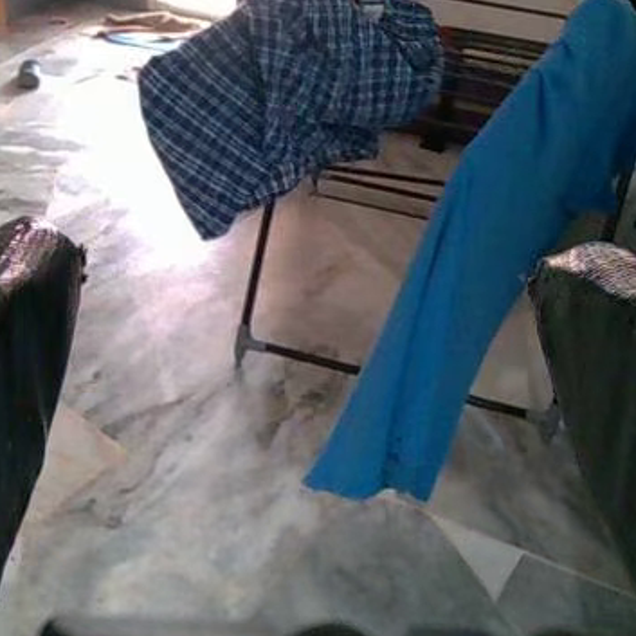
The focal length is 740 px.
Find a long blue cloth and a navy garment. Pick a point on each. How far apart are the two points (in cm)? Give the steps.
Long blue cloth: pixel (573, 123), depth ≈ 65.0 cm
Navy garment: pixel (285, 90), depth ≈ 67.2 cm
Gap in the image plane ≈ 25.6 cm
Depth gap = 67.2 − 65.0 = 2.2 cm
Straight-line distance = √(gap in the image plane² + depth gap²) = √(25.6² + 2.2²) = 25.7 cm
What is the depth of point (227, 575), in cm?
94.9
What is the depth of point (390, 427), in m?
0.666
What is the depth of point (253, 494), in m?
1.069
